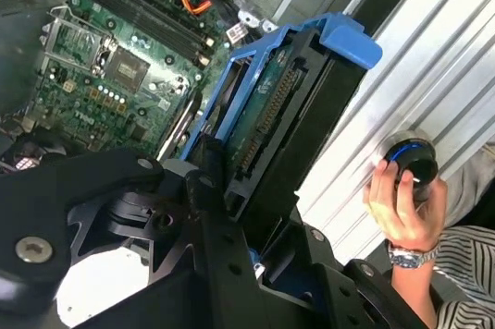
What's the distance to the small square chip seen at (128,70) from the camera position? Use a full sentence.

The distance between the lens and the small square chip seen at (128,70) is 437mm.

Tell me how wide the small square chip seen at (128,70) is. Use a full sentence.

A grasp on the small square chip seen at (128,70) requires a jaw opening of about 42mm.

